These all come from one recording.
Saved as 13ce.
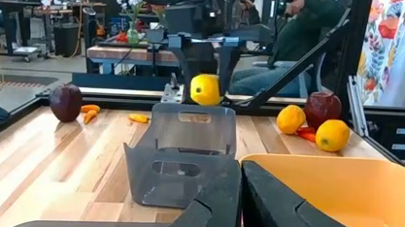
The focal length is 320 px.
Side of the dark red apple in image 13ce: right.
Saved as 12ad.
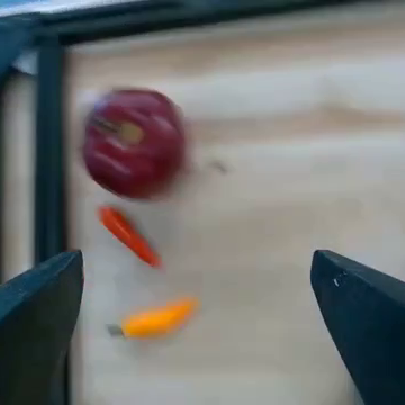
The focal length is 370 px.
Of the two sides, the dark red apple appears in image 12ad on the left.
